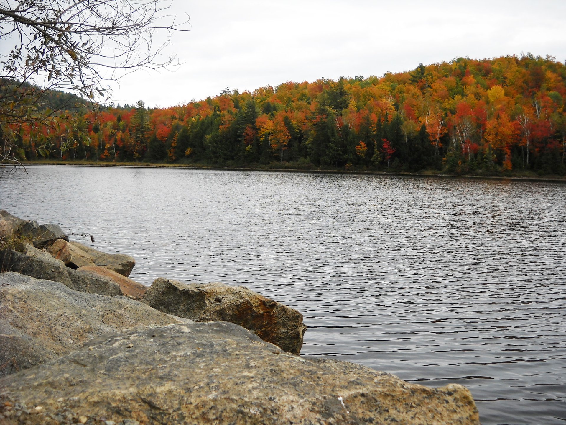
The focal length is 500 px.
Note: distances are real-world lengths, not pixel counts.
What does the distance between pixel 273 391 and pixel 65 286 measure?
197 inches

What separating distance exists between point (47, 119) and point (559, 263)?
859 inches

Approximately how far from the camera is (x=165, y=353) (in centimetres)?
494

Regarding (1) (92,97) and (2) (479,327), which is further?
(2) (479,327)

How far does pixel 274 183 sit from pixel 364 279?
6087cm

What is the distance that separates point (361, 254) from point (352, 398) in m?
19.0

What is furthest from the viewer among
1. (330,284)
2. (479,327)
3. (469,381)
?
(330,284)

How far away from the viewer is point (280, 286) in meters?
17.0

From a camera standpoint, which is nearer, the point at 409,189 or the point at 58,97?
the point at 58,97

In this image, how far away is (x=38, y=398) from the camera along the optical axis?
4.17 metres

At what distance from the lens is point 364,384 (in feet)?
15.0

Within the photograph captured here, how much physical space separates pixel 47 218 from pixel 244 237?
14.6m

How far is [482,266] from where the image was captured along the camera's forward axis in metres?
20.7

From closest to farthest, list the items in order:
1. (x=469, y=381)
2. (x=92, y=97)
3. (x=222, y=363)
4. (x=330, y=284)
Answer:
(x=222, y=363) < (x=92, y=97) < (x=469, y=381) < (x=330, y=284)

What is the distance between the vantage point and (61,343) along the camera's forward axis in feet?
20.4

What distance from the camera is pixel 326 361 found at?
531 centimetres

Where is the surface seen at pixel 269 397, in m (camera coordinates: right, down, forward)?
(-0.11, 1.57, 4.22)

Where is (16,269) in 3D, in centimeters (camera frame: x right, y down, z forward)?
(-518, 110, 966)

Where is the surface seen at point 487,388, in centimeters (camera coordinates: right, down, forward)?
(381, 328, 930)

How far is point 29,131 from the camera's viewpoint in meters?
6.50

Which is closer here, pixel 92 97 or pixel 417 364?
pixel 92 97

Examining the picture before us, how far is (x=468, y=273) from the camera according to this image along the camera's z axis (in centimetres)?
1941

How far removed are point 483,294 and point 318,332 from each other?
6947mm
